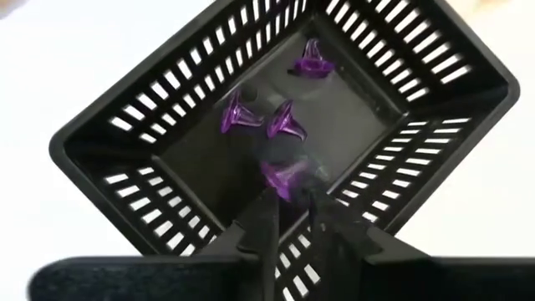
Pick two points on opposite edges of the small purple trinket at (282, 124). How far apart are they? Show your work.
Real size ≈ 1.7 cm
Edges: (267, 132), (294, 120)
Size in pixels = √((294 − 267)² + (132 − 120)²) = 30 px
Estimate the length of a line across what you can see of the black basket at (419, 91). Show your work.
Real size ≈ 18.2 cm
Edges: (50, 143), (518, 94)
Size in pixels = √((518 − 50)² + (143 − 94)²) = 471 px
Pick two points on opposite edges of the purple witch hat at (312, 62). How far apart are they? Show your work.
Real size ≈ 1.8 cm
Edges: (303, 53), (326, 76)
Size in pixels = √((326 − 303)² + (76 − 53)²) = 33 px
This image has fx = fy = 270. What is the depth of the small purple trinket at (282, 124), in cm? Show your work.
Distance = focal length × real size ÷ size in pixels = 270 × 1.7 ÷ 30 = 15.3 cm
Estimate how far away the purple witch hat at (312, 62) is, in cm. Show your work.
Distance = focal length × real size ÷ size in pixels = 270 × 1.8 ÷ 33 = 14.7 cm
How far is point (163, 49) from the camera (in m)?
0.10
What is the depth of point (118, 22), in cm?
15.3
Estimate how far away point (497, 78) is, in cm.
11.4
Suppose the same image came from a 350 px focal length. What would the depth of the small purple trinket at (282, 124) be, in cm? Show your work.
Distance = focal length × real size ÷ size in pixels = 350 × 1.7 ÷ 30 = 19.8 cm
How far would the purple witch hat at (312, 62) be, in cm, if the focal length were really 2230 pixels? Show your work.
Distance = focal length × real size ÷ size in pixels = 2230 × 1.8 ÷ 33 = 121.6 cm
